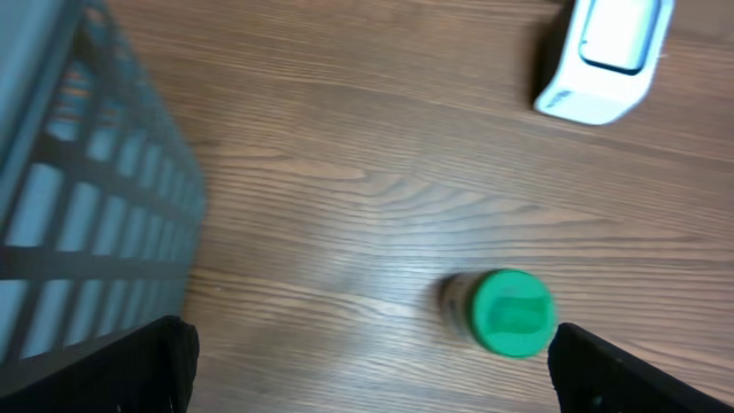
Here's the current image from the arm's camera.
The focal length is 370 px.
Which way should the gripper move sideways to line up with the grey plastic basket at (x=103, y=200), left or right?
Left
Which horizontal direction in the frame leads the white barcode scanner at (x=602, y=46) to the grey plastic basket at (x=103, y=200)?
Left
Would carrying the white barcode scanner at (x=602, y=46) to the grey plastic basket at (x=103, y=200) move it farther from the camera or closer to the camera?
Closer
In screen terms, is the grey plastic basket at (x=103, y=200) up or down from the white barcode scanner at (x=602, y=46)?
Down
